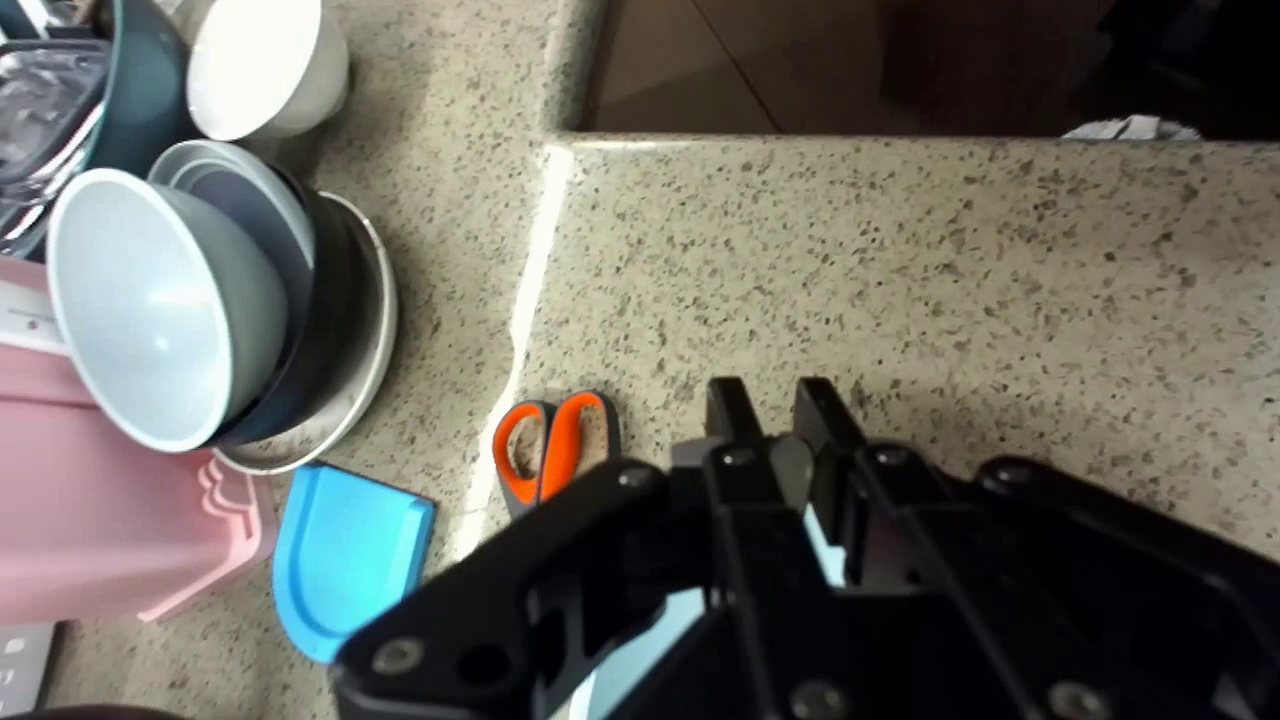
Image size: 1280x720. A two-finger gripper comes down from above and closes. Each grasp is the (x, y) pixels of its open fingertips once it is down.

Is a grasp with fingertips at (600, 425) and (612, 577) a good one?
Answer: No

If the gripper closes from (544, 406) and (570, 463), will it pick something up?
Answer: No

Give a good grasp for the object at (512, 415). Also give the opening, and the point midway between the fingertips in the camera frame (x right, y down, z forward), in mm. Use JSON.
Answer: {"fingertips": [[534, 383], [579, 492]], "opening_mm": 64, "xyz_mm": [-45, 38, 376]}

